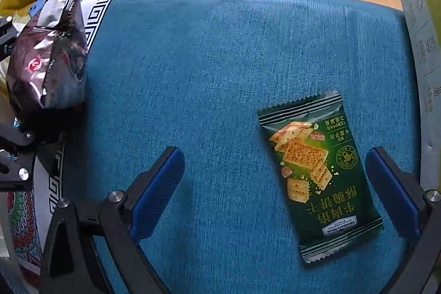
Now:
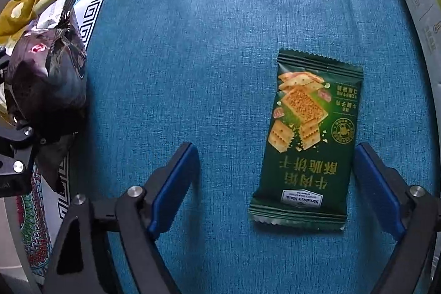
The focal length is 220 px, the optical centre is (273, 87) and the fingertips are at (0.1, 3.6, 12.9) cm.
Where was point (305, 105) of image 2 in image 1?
[305, 154]
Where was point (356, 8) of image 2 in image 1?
[361, 55]
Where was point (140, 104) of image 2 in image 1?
[137, 125]
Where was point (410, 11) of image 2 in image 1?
[415, 64]
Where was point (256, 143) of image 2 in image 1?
[244, 181]
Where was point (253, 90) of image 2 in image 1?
[247, 131]
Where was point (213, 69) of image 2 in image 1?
[210, 103]
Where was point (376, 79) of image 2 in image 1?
[369, 132]
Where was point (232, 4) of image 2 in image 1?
[237, 35]
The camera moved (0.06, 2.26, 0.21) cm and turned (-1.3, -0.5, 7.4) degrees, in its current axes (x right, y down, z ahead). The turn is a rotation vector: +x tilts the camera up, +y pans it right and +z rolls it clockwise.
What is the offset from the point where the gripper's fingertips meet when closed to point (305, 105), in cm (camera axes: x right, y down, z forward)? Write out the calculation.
In image 1: (305, 154)
Lens distortion: small
Corrected for the turn = (305, 154) rotated by (1.3, 0.5, -7.4) degrees = (315, 144)
Shift in y = 144 - 105 = 39 px
Pixels from centre = 144 - 87 = 57 px
Depth = (focal length · move down - pixels from centre · move ahead) / shift = (220 · 2.26 - 57 · 0.21) / 39 = (497.2 - 11.97) / 39 = 485.23 / 39 = 12.4 cm
Right of the camera = (x - centre x) · depth / focal length = (305 - 273) · 12.4 / 220 = 1.8 cm
Down from the camera = (y - centre y) · depth / focal length = (105 - 87) · 12.4 / 220 = 1.0 cm
From the fingertips = (right, down, depth) - fingertips = (1.8, 1.0, 12.4) - (0.1, 3.6, 12.9) = (1.7, -2.6, -0.5) cm
If I closed now, would that point be between the fingertips? no
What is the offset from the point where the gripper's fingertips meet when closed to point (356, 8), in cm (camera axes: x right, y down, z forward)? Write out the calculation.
In image 1: (361, 55)
Lens distortion: too large to triangulate
Estimated depth ≈ 14.3 cm
Right of the camera ≈ 6.0 cm
Down from the camera ≈ -5.7 cm
From the fingertips = (right, down, depth) - fingertips = (6.0, -5.7, 14.3) - (0.1, 3.6, 12.9) = (5.9, -9.3, 1.4) cm
If I closed now, would that point be between the fingertips? no
